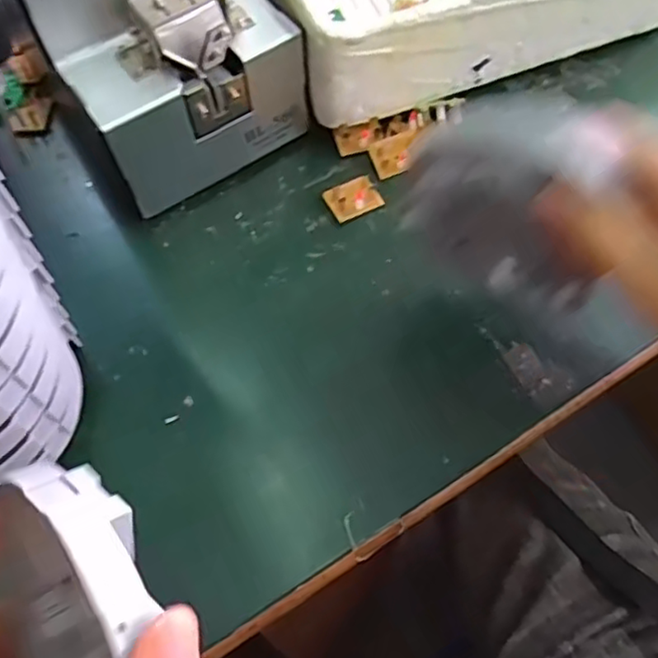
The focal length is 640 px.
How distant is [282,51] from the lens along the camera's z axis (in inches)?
13.93

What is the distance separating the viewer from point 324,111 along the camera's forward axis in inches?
15.43

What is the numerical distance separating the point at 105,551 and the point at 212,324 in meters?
0.20

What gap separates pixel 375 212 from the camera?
0.38 meters

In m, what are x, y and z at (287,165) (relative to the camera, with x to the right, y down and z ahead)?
(-0.026, -0.104, 0.407)

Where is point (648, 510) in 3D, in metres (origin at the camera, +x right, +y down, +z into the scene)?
(0.559, 0.318, 1.124)

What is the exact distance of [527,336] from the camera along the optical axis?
341 mm

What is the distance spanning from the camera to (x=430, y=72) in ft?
1.27

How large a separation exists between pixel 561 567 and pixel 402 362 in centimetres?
23.4

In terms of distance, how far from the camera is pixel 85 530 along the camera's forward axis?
0.18m

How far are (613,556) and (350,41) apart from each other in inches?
16.16

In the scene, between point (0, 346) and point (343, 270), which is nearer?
point (0, 346)

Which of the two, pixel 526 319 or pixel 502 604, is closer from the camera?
pixel 526 319

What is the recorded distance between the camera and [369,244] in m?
0.38

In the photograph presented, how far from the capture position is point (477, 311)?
13.82 inches

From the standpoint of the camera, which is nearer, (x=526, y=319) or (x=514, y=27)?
(x=526, y=319)

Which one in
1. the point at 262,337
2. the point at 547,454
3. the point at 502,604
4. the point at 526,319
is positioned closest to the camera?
the point at 526,319

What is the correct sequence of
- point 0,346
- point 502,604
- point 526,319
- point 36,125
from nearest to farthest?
point 0,346, point 526,319, point 36,125, point 502,604

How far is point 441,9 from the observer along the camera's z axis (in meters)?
0.35

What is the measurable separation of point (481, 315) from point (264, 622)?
189mm

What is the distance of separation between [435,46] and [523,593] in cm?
39.2

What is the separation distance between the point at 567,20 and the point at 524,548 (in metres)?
0.38

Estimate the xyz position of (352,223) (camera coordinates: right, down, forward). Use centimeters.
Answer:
(1.4, -6.3, 38.5)
